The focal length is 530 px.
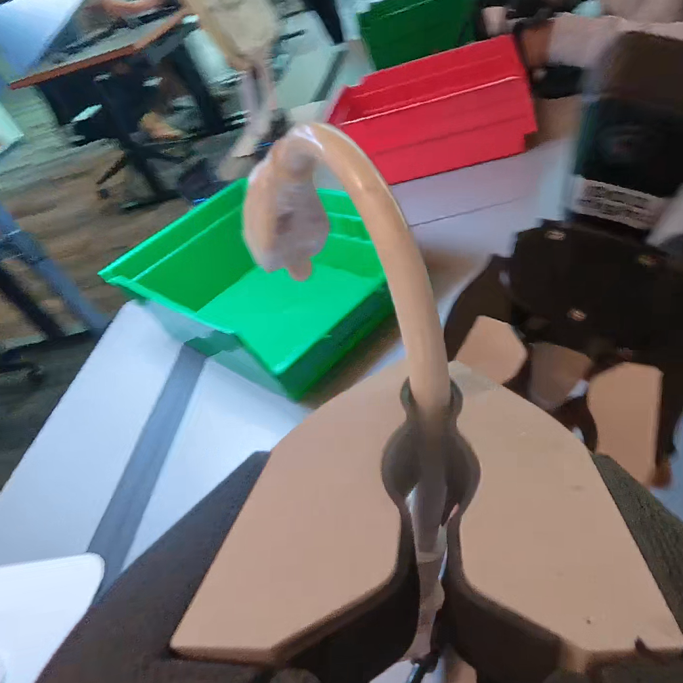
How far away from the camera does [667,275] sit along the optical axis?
8.09 inches

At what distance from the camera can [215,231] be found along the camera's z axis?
0.731m

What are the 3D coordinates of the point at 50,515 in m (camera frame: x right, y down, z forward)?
(-0.267, 0.171, 0.542)

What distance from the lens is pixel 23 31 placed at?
0.600 m

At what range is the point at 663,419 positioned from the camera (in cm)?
17.8

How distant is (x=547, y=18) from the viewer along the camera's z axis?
0.848m

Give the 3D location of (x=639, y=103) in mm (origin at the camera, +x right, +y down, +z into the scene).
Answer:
(88, -69, 151)

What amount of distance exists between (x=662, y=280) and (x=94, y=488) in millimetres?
530

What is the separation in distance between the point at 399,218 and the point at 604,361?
0.444 ft

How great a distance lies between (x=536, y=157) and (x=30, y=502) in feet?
2.398

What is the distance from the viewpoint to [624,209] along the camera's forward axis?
0.204 meters

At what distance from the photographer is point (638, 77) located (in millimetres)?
151

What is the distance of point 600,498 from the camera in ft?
0.254

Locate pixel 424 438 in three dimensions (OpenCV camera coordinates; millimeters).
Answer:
(19, 22, 114)

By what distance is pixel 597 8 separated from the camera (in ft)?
3.030
